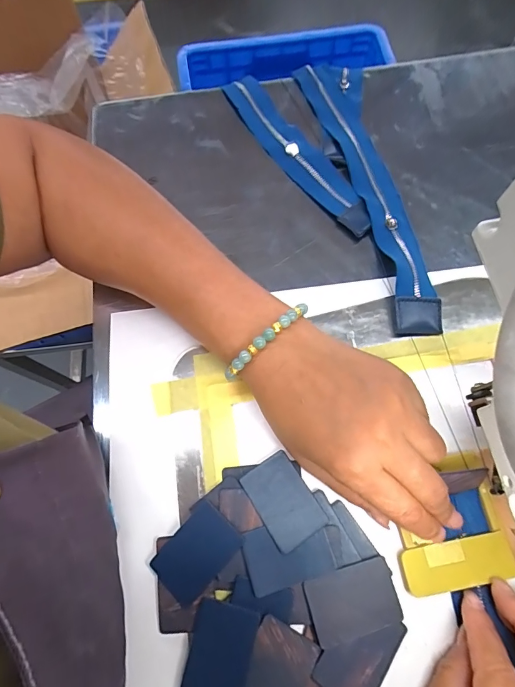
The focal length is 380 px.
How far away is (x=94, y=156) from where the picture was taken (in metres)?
0.26

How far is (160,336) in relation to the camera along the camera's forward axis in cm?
28.8

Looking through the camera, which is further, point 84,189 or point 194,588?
point 84,189

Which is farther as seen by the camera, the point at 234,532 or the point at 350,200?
the point at 350,200

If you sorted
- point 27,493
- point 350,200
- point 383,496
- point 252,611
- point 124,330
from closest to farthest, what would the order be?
point 27,493, point 383,496, point 252,611, point 124,330, point 350,200

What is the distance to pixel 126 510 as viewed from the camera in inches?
9.58

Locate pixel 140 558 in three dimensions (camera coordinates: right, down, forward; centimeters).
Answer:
(-7.3, 13.3, 23.6)

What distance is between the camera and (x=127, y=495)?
0.25 meters

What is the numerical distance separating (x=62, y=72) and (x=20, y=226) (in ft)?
1.43

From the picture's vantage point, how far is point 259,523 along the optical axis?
0.774ft

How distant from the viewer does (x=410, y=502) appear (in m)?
0.20

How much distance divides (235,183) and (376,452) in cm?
24.8

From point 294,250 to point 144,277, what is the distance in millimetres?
123

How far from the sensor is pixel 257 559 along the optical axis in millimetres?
228

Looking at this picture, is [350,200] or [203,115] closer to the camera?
[350,200]

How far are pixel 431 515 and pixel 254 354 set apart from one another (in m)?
0.14

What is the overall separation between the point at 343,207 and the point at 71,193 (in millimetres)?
206

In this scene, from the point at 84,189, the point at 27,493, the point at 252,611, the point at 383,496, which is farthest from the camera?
the point at 84,189

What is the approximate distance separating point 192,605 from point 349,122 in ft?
1.32

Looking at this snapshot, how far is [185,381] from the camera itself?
10.79 inches

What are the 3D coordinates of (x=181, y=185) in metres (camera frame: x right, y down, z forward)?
(-0.066, -0.137, 0.330)

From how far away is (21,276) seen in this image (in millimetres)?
482

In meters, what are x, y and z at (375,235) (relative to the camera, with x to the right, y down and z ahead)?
(0.095, -0.087, 0.306)
